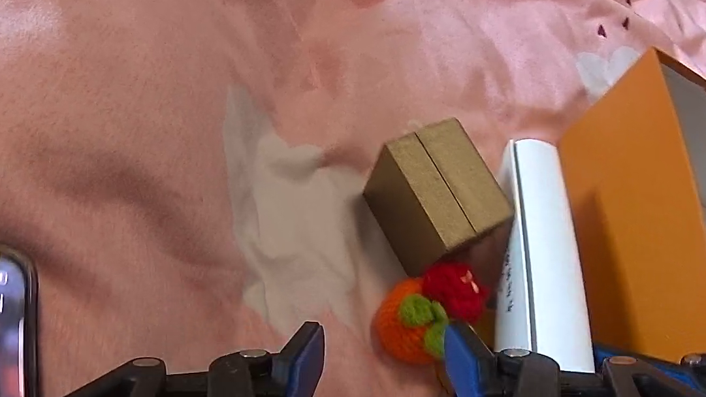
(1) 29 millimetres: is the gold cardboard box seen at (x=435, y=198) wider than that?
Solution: yes
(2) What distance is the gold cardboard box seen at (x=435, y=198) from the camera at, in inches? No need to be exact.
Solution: 9
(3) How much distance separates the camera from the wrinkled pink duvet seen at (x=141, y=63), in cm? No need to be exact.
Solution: 14
